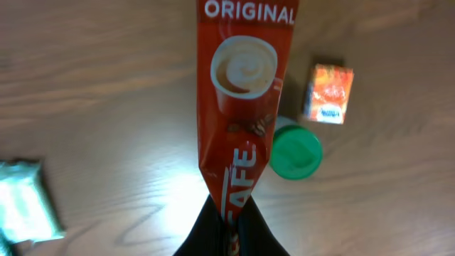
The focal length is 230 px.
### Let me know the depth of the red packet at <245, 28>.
2.2 inches

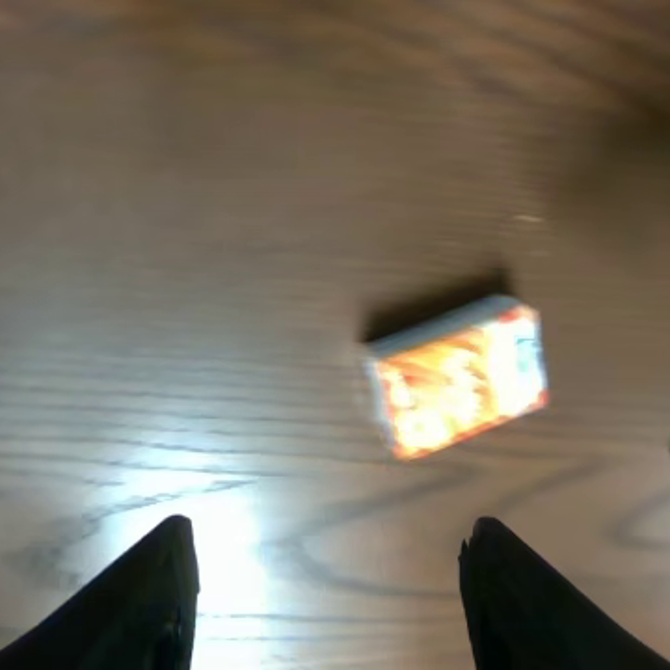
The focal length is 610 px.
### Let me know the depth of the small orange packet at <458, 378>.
10.3 inches

